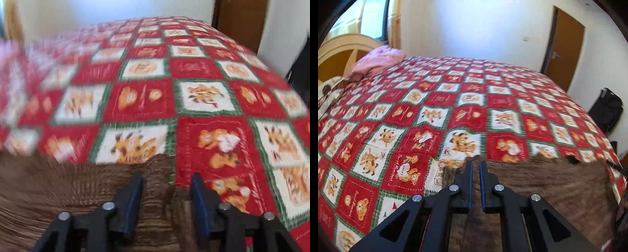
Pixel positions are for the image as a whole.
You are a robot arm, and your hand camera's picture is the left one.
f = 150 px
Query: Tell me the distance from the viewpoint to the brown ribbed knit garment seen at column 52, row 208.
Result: 11.1 cm
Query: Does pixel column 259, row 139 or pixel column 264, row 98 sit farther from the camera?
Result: pixel column 264, row 98
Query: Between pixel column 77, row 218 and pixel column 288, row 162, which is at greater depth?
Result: pixel column 288, row 162
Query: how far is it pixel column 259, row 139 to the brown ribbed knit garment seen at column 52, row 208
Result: 24.0 cm
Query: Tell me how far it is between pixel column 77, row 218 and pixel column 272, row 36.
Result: 259.8 cm
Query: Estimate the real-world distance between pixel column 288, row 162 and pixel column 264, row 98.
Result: 12.7 cm
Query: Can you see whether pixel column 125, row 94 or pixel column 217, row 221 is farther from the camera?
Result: pixel column 125, row 94
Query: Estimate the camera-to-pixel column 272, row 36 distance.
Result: 145.7 cm
